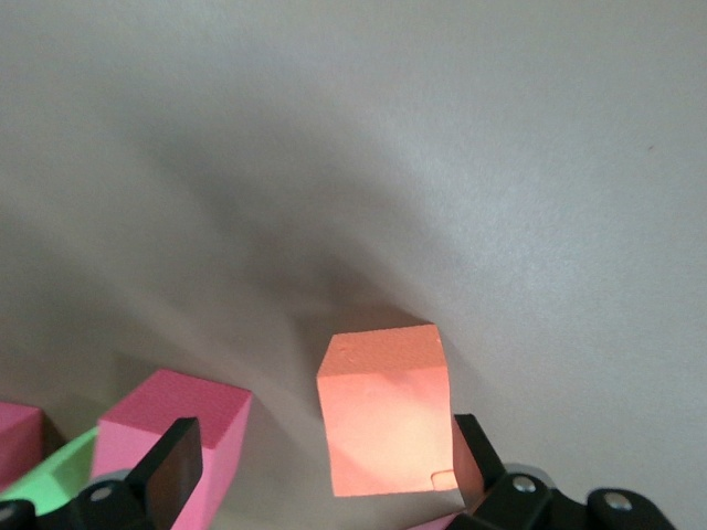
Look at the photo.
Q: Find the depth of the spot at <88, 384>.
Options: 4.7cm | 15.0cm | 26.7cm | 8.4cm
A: 26.7cm
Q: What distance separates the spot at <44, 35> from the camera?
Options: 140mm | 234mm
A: 234mm
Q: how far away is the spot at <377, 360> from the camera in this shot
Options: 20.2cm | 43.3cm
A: 20.2cm
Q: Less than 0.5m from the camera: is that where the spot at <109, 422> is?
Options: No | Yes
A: Yes
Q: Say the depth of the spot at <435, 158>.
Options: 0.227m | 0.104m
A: 0.227m
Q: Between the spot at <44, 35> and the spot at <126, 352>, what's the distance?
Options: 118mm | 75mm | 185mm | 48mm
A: 185mm
